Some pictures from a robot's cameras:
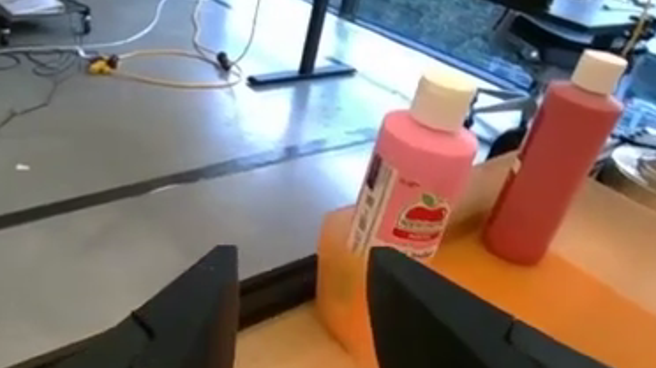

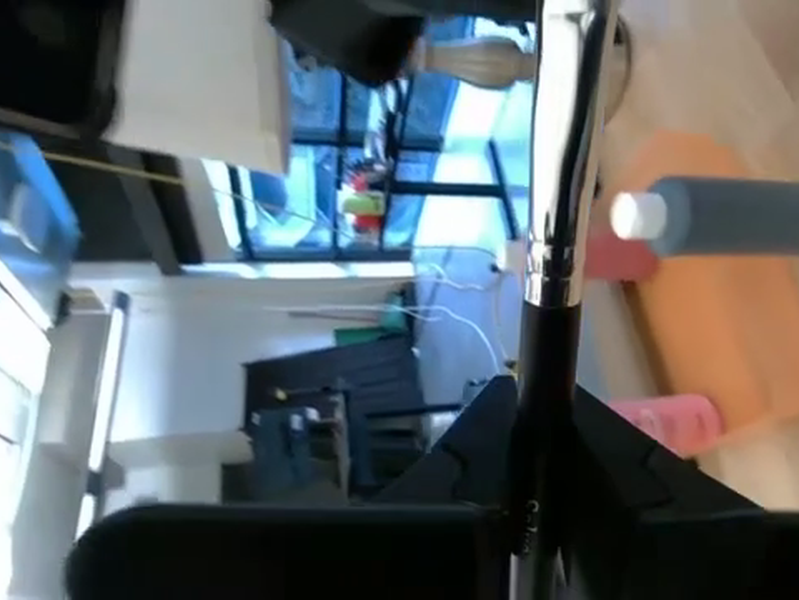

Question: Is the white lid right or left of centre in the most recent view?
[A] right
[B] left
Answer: A

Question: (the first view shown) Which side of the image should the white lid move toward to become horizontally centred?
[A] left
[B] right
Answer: A

